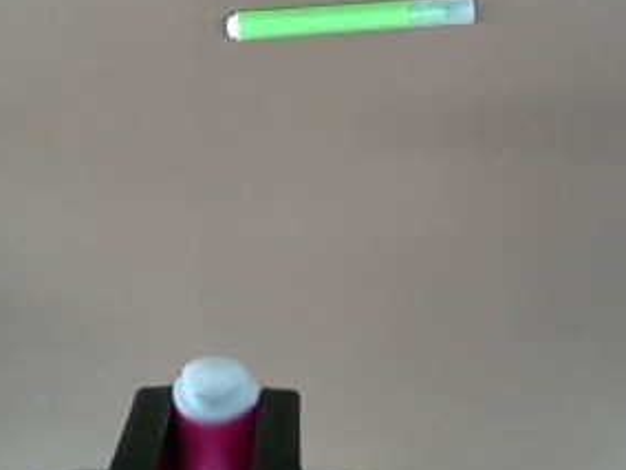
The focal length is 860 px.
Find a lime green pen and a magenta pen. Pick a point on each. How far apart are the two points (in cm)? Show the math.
Lime green pen: pixel (252, 25), depth ≈ 47.0 cm
Magenta pen: pixel (217, 393), depth ≈ 14.5 cm
Offset across the image ≈ 10.4 cm
Depth offset = 47.0 - 14.5 = 32.5 cm
Straight-line distance = √(offset across the image² + depth offset²) = √(10.4² + 32.5²) = 34.1 cm
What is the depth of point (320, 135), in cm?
49.6
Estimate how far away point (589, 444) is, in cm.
57.6
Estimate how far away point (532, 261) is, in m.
0.522
